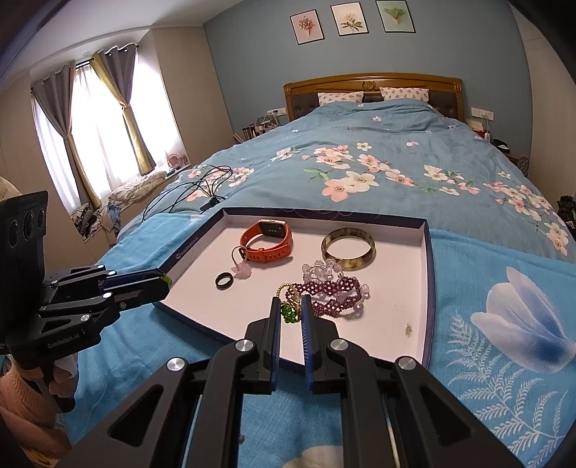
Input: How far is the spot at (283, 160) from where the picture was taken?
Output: ~68.9 cm
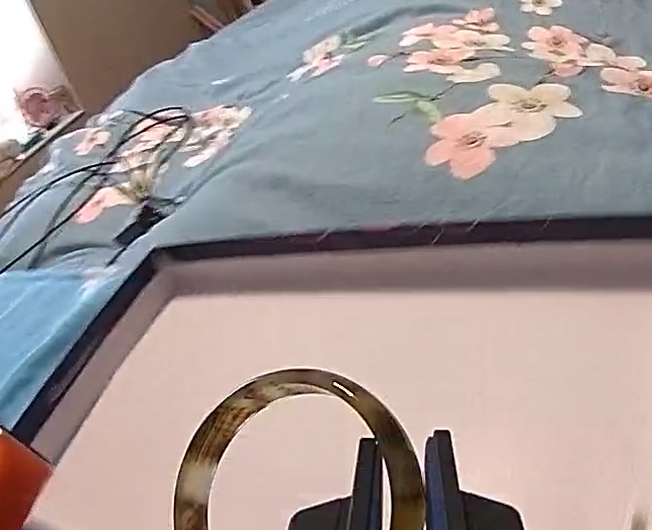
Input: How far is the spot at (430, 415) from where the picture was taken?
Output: ~23.4 cm
